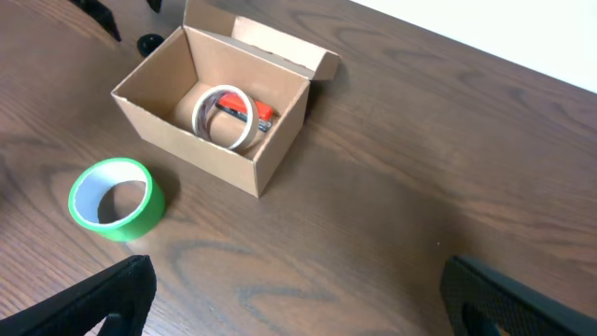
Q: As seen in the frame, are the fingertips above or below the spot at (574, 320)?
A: Above.
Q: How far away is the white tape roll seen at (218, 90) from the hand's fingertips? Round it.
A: Approx. 36 centimeters.
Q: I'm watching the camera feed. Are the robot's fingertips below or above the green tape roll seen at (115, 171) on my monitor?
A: Below.
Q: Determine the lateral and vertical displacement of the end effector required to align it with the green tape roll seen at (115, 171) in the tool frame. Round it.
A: Left: 22 centimeters / down: 9 centimeters.
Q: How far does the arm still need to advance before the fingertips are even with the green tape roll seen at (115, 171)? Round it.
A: Approx. 26 centimeters.
